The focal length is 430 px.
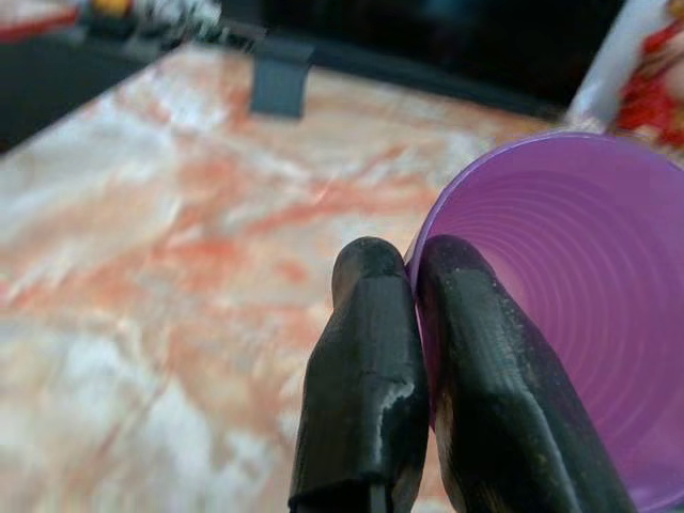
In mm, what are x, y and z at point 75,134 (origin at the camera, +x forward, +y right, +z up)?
(416, -255, 116)

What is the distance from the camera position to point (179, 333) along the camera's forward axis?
0.26m

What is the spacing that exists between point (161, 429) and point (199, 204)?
0.20 m

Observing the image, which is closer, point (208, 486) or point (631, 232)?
point (631, 232)

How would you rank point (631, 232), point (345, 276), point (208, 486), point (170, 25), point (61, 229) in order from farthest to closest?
point (170, 25) > point (61, 229) > point (208, 486) > point (631, 232) > point (345, 276)

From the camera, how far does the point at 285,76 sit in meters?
0.53

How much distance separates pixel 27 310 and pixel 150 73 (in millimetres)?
438

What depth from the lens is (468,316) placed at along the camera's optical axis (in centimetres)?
6.5

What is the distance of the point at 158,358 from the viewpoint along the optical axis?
0.795 ft

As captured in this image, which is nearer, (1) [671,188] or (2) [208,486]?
(1) [671,188]

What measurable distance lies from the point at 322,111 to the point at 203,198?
0.910 ft

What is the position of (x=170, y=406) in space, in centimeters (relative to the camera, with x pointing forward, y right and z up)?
(22.1, -8.7, -7.8)

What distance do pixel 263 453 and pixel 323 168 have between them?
1.021 feet

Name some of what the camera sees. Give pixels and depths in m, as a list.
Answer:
- purple cup (555, 288): 0.138 m

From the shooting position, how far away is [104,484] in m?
0.19

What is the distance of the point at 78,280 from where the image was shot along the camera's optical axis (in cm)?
27.5

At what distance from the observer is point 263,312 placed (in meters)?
0.28

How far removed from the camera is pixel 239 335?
0.27 metres
